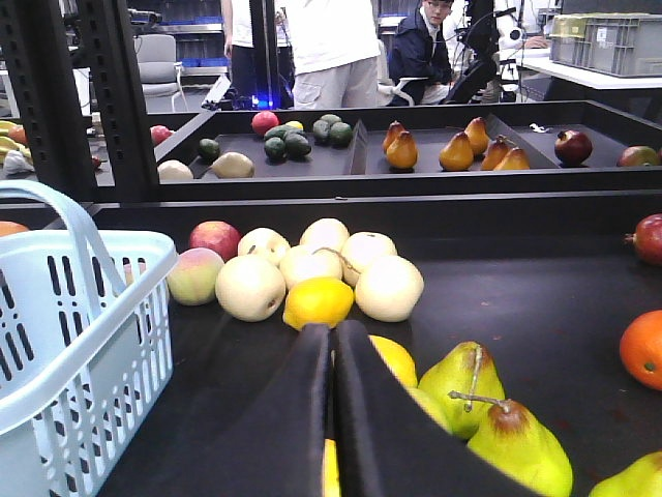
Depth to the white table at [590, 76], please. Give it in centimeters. 215.9
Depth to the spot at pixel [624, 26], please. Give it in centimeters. 200.2
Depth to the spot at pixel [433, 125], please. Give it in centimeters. 160.8
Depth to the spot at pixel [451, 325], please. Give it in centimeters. 62.5
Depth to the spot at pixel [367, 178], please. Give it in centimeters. 94.6
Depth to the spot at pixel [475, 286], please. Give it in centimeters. 71.2
